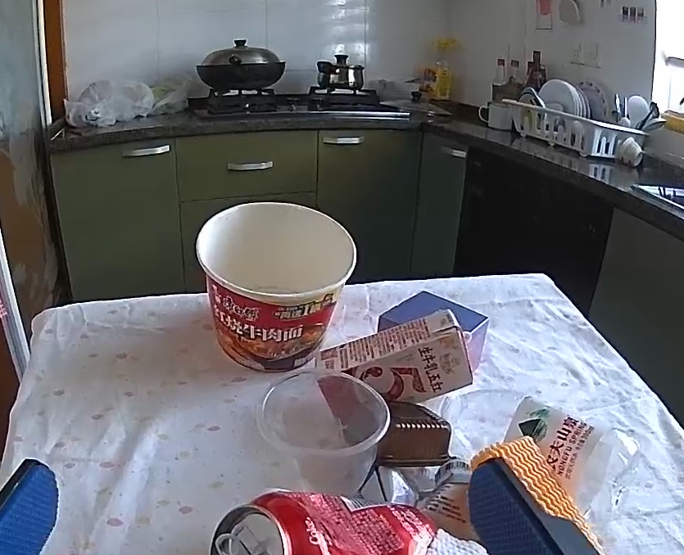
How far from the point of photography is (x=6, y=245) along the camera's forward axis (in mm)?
952

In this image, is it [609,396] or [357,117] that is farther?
[357,117]

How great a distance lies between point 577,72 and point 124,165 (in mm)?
1659

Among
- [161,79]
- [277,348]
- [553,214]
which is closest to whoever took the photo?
[277,348]

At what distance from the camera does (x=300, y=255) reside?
46.3cm

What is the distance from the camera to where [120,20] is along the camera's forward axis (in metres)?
1.70

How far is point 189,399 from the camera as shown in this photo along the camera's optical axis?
40.8 centimetres

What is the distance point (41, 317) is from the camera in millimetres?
471

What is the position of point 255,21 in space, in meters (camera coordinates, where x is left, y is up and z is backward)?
(0.318, 1.086, -1.913)

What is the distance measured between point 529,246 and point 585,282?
8.89 inches

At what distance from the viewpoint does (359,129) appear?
1.70 metres

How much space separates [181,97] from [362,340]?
1716mm

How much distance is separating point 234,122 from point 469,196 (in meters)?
0.78

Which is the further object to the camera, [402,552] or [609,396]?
[609,396]

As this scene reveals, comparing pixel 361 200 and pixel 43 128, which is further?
pixel 361 200

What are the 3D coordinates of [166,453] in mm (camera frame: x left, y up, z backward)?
(130, -132, -345)

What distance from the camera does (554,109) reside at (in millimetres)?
1500

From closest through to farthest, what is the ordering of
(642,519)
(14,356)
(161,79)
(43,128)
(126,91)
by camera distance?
(642,519), (14,356), (43,128), (126,91), (161,79)

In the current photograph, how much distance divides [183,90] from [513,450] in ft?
6.19

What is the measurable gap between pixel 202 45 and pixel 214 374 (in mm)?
1827

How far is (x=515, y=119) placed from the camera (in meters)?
1.66

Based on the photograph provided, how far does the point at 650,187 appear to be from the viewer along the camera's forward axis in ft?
3.51

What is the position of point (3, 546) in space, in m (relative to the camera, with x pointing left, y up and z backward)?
(0.061, -0.049, -0.068)
